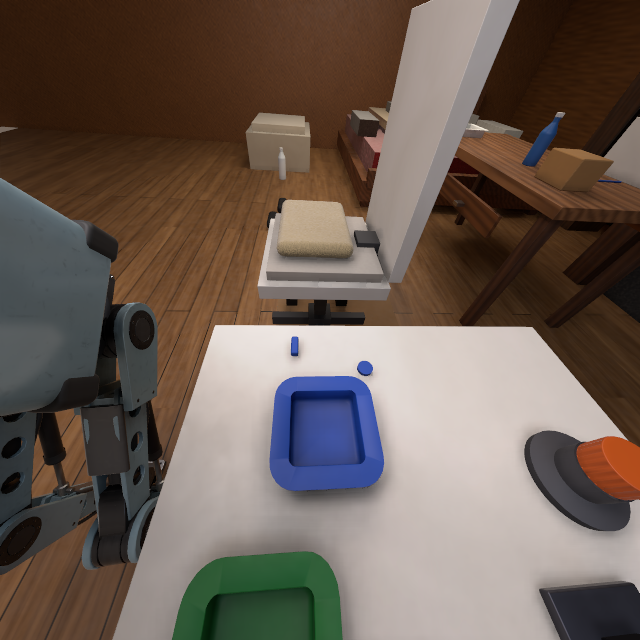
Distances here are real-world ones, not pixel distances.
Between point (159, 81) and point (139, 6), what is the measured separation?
66.8cm

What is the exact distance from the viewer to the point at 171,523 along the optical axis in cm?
23.4

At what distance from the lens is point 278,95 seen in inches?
141.87

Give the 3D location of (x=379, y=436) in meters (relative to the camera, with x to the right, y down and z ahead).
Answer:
(0.070, 0.137, 0.273)

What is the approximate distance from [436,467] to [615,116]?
12.408ft

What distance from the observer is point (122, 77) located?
133.22 inches

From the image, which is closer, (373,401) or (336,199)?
(373,401)

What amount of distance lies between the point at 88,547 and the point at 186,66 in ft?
17.091

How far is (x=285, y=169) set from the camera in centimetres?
290.9

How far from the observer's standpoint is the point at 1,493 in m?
0.417

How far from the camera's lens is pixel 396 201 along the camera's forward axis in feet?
2.509

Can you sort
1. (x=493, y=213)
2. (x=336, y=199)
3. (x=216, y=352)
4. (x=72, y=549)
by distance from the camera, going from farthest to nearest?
(x=336, y=199)
(x=493, y=213)
(x=72, y=549)
(x=216, y=352)

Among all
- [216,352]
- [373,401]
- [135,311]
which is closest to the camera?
[373,401]

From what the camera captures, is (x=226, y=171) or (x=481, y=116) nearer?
(x=226, y=171)

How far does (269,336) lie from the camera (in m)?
0.396

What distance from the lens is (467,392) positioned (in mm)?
351

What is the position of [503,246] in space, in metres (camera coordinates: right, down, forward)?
(1.738, -0.696, 2.200)

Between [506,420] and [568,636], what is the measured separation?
189 mm

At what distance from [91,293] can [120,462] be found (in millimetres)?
309

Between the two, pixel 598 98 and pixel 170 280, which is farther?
pixel 598 98

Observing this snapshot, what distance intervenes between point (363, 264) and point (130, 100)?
5.179m

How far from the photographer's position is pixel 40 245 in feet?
0.820

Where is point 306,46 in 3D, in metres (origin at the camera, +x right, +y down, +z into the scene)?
(-0.189, -3.824, 3.248)
